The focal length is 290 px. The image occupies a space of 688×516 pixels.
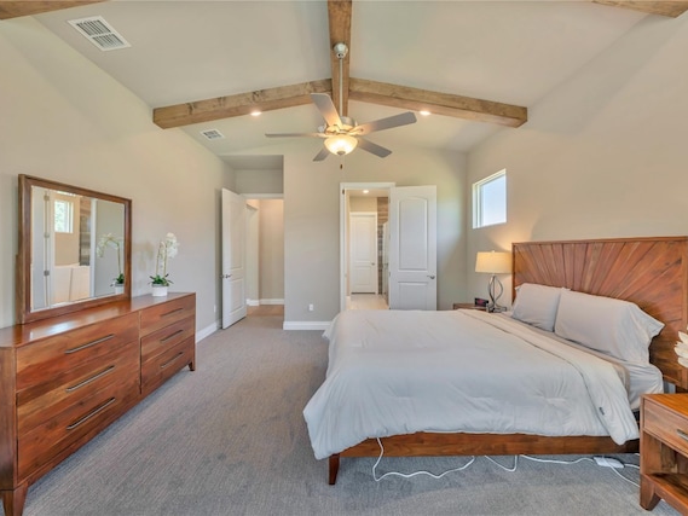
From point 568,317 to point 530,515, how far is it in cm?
142

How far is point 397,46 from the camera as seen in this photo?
8.48ft

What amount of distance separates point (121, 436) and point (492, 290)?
13.4 feet

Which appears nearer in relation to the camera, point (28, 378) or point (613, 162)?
point (28, 378)

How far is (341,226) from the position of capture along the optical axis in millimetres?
4789

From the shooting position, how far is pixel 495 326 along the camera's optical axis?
2.56 meters

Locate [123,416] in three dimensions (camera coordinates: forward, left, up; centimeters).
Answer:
(231, 176, -126)

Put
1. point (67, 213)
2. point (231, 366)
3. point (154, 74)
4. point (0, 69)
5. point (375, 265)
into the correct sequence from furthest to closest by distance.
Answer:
point (375, 265) → point (231, 366) → point (154, 74) → point (67, 213) → point (0, 69)

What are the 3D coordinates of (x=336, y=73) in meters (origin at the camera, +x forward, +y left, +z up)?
(2.87, 0.07, 1.81)

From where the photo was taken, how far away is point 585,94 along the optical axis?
98.7 inches

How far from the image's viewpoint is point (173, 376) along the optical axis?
3.02m

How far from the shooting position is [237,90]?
3.16 meters

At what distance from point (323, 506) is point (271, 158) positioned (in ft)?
15.4

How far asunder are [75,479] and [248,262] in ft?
17.7

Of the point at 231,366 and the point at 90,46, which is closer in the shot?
the point at 90,46

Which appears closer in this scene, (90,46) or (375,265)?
(90,46)

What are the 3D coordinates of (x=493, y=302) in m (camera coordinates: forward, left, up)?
(3.70, -1.87, -0.56)

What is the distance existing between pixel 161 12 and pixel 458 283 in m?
4.72

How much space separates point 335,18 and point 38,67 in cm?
213

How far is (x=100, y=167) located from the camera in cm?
256

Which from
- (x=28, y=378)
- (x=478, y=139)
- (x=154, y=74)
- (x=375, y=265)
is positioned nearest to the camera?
(x=28, y=378)

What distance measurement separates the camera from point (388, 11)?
7.28ft

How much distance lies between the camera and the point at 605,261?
2.30m
